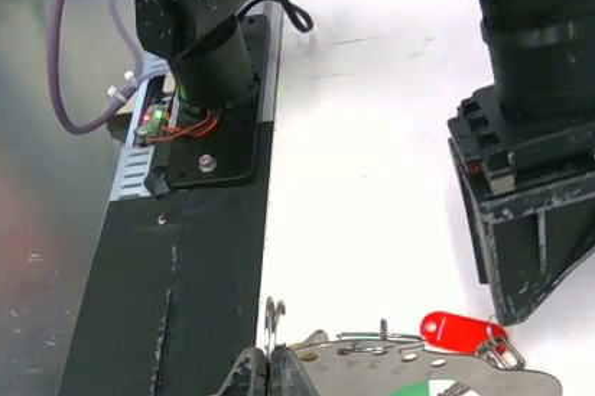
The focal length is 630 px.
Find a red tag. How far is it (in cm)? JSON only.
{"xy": [459, 333], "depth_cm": 35.1}
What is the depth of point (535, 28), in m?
0.235
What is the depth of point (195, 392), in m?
0.372
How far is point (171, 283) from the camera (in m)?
0.421
